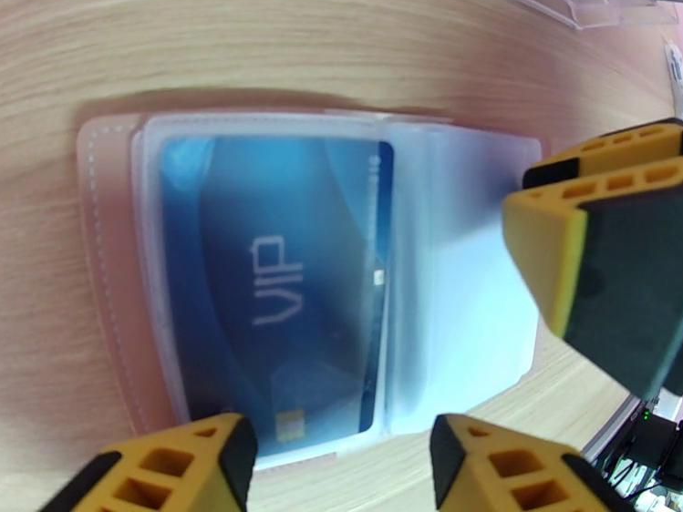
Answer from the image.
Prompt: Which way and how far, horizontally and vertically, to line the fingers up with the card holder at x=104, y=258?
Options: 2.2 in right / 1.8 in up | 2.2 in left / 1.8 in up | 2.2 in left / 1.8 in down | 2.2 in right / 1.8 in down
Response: 2.2 in left / 1.8 in up

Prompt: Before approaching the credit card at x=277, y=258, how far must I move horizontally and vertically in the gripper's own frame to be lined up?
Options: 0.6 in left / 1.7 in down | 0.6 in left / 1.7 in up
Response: 0.6 in left / 1.7 in up

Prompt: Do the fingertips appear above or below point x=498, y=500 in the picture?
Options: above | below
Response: above

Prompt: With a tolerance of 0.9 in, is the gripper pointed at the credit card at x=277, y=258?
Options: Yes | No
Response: No

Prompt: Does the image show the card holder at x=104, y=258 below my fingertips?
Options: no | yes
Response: no

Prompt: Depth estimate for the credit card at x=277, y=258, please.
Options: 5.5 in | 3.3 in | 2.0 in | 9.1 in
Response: 3.3 in

